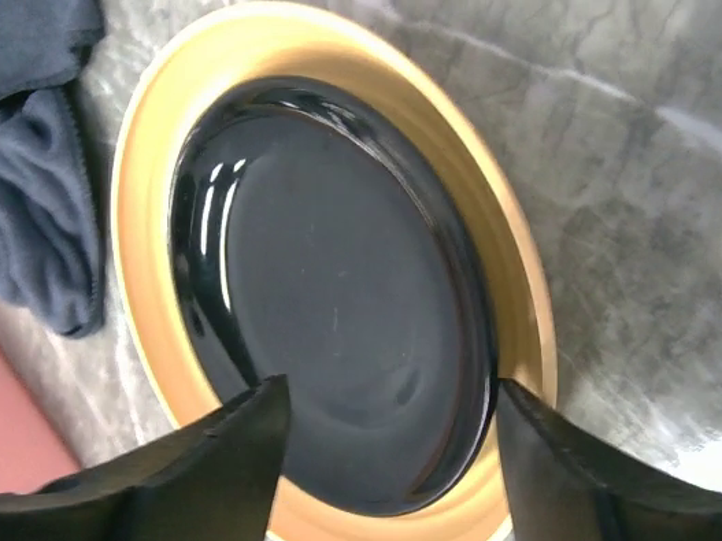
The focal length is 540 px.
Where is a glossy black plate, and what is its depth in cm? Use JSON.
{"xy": [326, 267], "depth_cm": 17.7}
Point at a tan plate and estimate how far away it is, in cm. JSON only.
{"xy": [244, 41], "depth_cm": 16.0}
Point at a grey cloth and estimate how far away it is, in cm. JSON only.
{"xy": [29, 223], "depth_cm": 28.2}
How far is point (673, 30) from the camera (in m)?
0.12
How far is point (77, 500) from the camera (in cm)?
6.4
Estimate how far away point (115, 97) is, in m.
0.25
